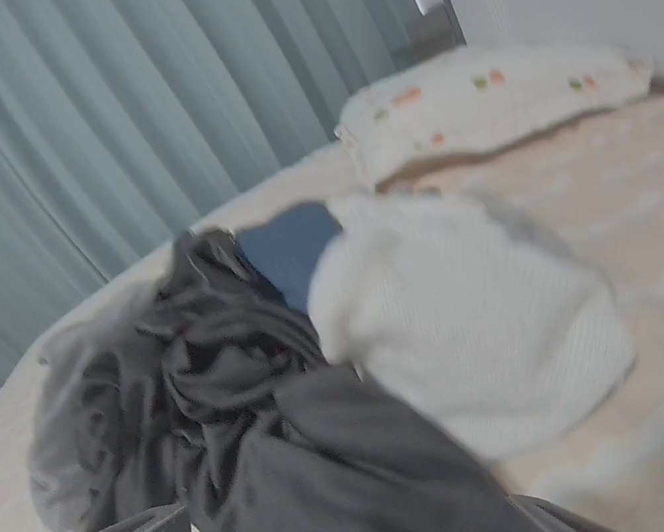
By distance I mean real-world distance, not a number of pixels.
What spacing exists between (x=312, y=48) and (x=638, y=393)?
1360 mm

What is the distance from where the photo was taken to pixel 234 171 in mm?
1340

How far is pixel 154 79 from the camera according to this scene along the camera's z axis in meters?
1.150

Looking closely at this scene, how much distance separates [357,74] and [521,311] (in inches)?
52.19

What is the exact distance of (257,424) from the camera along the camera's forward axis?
184mm

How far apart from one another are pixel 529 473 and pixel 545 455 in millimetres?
10

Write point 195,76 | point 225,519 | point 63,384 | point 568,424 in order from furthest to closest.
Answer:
1. point 195,76
2. point 63,384
3. point 225,519
4. point 568,424

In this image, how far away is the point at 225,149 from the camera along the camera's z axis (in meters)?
1.297

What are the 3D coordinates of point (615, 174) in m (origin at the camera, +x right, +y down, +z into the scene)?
(0.254, -0.094, 0.257)

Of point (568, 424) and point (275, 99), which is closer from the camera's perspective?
point (568, 424)

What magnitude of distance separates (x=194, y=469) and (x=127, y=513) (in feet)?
0.197

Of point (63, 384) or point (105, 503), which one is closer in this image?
point (105, 503)

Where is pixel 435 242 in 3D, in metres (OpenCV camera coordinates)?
(0.043, -0.011, 0.143)

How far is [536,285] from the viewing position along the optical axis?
131 mm

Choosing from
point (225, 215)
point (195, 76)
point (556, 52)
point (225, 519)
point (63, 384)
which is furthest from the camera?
point (195, 76)

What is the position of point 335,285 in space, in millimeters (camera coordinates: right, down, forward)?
(1, 8, 132)

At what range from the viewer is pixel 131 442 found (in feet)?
0.645

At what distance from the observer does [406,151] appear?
0.406 metres

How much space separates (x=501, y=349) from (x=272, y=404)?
0.413 feet

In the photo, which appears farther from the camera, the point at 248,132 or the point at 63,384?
the point at 248,132

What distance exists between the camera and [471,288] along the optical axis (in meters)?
0.132

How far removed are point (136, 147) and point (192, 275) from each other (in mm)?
1315

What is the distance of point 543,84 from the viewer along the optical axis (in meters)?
0.379
